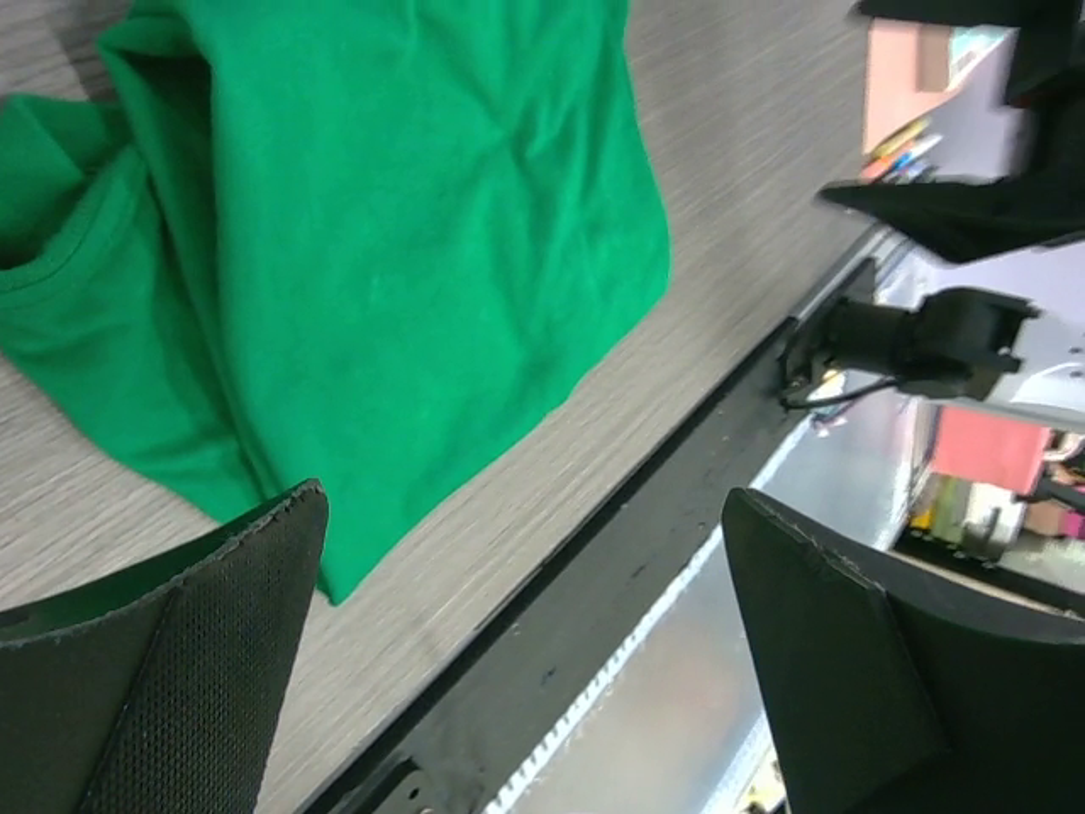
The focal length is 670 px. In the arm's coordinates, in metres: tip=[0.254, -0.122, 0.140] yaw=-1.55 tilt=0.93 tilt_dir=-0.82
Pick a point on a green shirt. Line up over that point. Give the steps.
Green shirt: at (348, 238)
Spot straight below the gripper: (304, 396)
Offset right in the image ~ 0.019 m
Offset up in the image ~ 0.050 m
Image right, in the arm's axes = (cos(yaw), sin(yaw)) = (cos(-1.55), sin(-1.55)) = (0.021, -1.000)
Image up, in the arm's axes = (-sin(yaw), cos(yaw)) = (1.000, 0.021)
Move = offset right * image right + offset up * image up = 0.019 * (0.021, -1.000) + 0.050 * (1.000, 0.021) = (0.050, -0.018) m
Goal = tip + move = (0.254, -0.122) + (0.050, -0.018) = (0.304, -0.140) m
Length of the move = sqrt(0.050**2 + (-0.018)**2) = 0.053 m
Lined up to begin with (within 0.02 m)? 0.053 >= 0.02, so no
